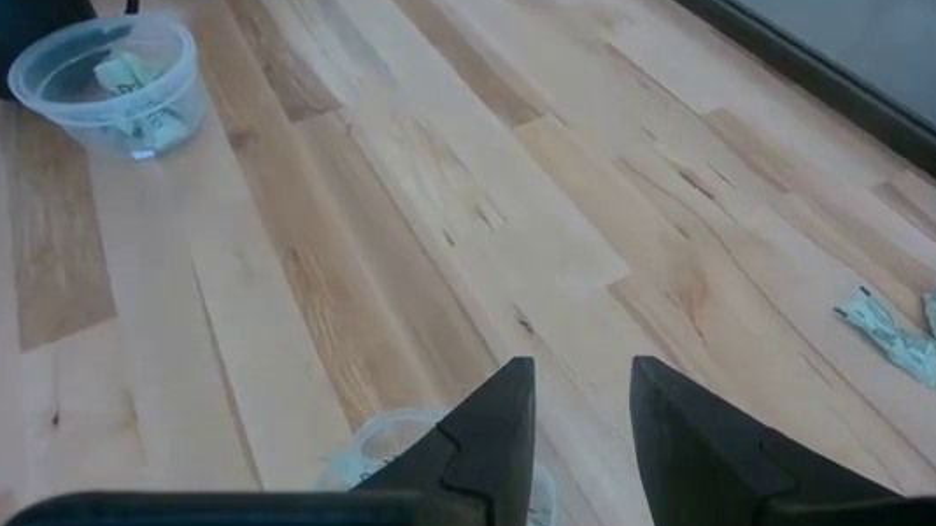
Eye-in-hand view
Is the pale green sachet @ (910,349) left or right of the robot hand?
Right.

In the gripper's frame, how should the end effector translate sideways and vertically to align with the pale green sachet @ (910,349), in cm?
19.0 centimeters right / 8.3 centimeters down.

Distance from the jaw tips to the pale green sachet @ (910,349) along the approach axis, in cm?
Approx. 17.1 centimeters.

